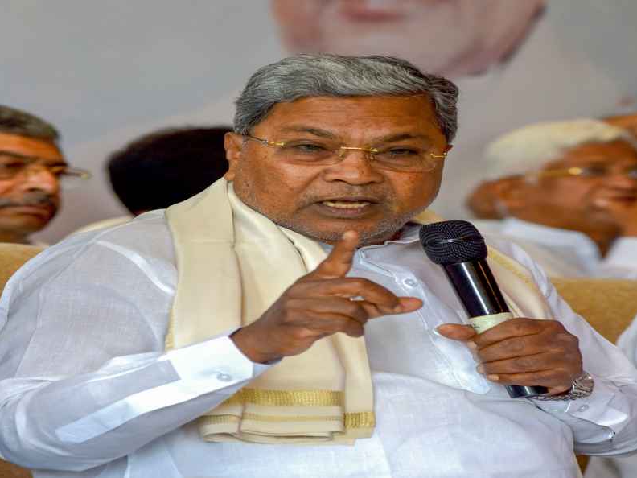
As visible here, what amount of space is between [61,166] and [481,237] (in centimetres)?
289

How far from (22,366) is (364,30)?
358cm

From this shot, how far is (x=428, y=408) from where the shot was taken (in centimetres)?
243

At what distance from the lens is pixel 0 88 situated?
185 inches

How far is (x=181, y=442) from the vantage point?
2.30 metres

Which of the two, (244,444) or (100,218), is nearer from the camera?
(244,444)

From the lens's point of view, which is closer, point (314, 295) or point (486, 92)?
point (314, 295)

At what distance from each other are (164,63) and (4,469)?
2602 mm

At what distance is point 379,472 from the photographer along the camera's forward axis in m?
2.32

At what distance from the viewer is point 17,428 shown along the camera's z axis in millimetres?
2122

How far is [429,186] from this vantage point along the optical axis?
280 centimetres

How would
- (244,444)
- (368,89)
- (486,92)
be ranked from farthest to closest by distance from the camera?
(486,92), (368,89), (244,444)

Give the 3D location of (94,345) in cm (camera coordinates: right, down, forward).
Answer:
(-45, 21, 222)

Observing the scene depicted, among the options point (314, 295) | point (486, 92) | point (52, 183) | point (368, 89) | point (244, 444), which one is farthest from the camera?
point (486, 92)

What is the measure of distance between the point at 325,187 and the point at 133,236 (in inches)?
18.4

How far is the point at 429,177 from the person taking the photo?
2.80 meters

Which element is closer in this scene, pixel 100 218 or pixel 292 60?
pixel 292 60

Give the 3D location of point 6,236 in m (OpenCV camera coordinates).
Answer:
(-1.28, -0.01, 4.51)

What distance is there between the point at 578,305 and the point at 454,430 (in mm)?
1176

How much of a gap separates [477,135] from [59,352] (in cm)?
374

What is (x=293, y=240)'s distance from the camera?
8.75ft

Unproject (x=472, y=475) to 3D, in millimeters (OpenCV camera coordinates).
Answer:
(332, 511, 2368)

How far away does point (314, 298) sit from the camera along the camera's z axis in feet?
6.28
